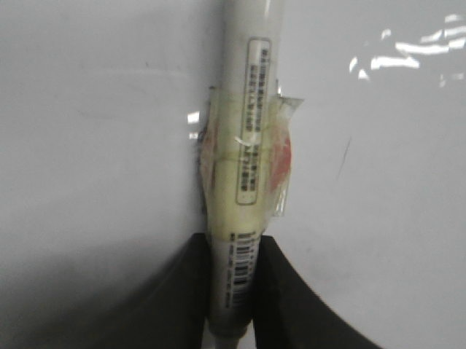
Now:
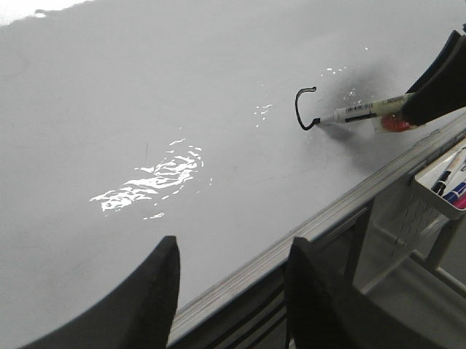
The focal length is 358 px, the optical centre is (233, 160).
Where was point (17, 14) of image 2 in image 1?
out of view
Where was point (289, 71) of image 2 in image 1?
out of view
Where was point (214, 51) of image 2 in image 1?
out of view
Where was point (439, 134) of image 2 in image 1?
out of view
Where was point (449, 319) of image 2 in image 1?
out of view
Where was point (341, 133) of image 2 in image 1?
out of view
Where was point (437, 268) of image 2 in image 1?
out of view
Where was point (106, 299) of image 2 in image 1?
on the gripper
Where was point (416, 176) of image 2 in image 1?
out of view
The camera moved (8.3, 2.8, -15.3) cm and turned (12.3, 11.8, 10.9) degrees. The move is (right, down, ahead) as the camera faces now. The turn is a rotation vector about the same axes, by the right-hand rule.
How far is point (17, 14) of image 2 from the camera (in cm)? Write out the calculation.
Same point in image 1: out of view, so can't triangulate
Estimated depth: about 25.1 cm
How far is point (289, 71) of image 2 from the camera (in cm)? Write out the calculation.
Same point in image 1: out of view, so can't triangulate
Estimated depth: about 34.7 cm
